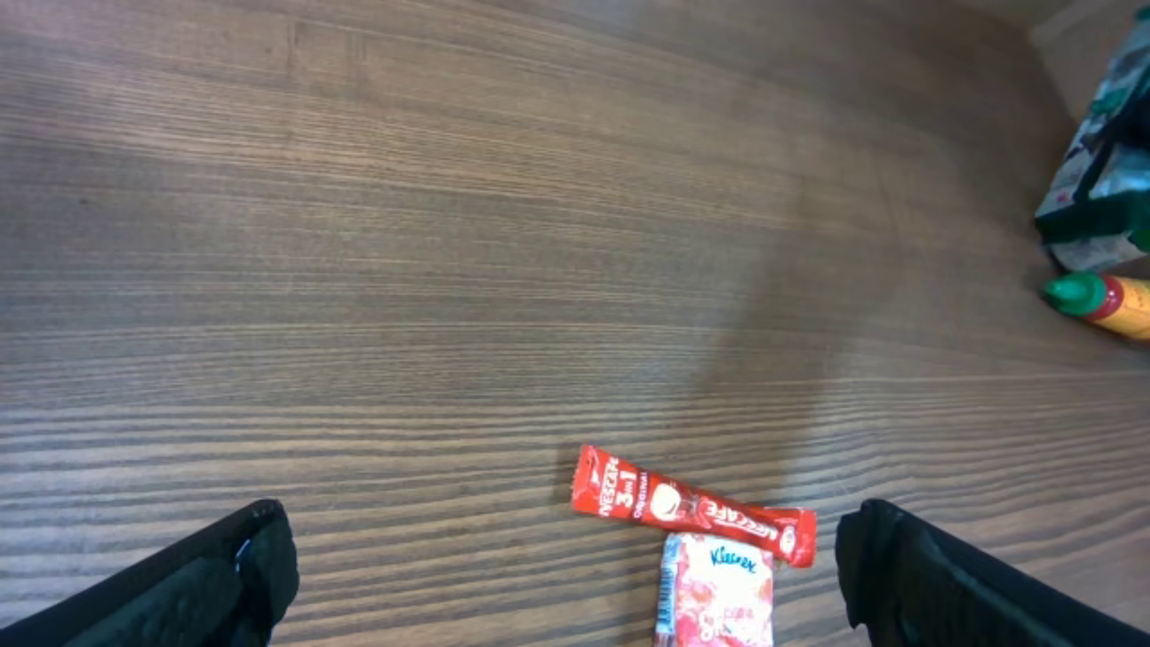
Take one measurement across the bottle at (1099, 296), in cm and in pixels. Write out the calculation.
True size ≈ 4.7 cm
Opposite edges: (1095, 324), (1104, 275)
Size in the image = √((1104 − 1095)² + (324 − 275)²) = 50 px
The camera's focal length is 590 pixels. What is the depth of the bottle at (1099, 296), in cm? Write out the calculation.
Distance = focal length × true size ÷ size in the image = 590 × 4.7 ÷ 50 = 55.5 cm
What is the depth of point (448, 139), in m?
0.341
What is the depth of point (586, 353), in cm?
32.7
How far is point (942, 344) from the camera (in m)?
0.468
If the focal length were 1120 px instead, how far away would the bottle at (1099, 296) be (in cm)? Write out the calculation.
Distance = focal length × true size ÷ size in the image = 1120 × 4.7 ÷ 50 = 105.3 cm
